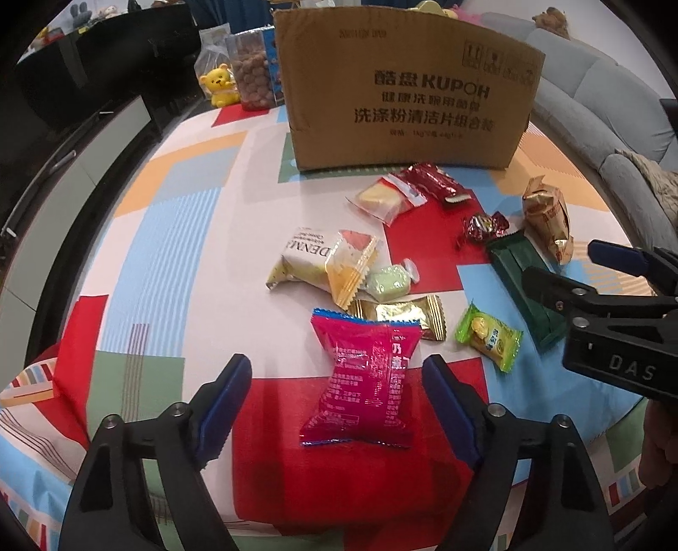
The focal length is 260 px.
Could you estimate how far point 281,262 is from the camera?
0.497ft

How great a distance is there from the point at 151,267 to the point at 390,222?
20.5cm

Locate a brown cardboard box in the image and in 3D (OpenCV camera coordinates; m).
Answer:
(407, 89), at (0.055, -0.152, 0.152)

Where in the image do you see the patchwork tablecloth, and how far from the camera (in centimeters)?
(170, 237), 20.3 centimeters

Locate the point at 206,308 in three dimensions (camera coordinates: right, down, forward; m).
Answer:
(-0.090, 0.014, 0.166)

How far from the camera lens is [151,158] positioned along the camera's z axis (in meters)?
0.299

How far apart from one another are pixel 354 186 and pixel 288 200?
58mm

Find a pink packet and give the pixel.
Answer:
(365, 382)

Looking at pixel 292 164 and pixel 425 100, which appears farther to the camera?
pixel 292 164

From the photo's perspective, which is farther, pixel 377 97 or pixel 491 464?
pixel 377 97

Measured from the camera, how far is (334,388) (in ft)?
0.356

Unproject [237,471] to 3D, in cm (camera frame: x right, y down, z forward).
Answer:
(-5.6, 10.4, 11.4)

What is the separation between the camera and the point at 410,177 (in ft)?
0.687

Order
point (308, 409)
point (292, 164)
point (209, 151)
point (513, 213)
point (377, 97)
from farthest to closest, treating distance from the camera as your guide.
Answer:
point (209, 151) → point (292, 164) → point (513, 213) → point (377, 97) → point (308, 409)

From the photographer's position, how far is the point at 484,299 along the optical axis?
0.518ft

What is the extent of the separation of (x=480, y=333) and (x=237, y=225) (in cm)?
19.5

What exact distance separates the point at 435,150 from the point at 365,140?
70 mm

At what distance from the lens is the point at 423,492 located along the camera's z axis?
104 mm

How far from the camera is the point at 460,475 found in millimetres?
106

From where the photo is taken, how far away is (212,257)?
18.7 cm

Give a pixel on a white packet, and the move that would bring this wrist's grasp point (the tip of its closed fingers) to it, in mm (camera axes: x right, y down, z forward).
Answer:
(305, 259), offset (-16, -51, 11)
